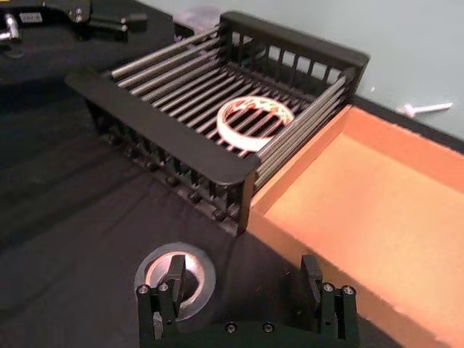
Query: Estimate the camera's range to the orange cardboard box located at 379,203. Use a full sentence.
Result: In camera coordinates, the orange cardboard box located at 379,203 has a depth of 11.6 inches.
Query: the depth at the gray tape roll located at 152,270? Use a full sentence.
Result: The camera's distance to the gray tape roll located at 152,270 comes out to 8.3 inches.
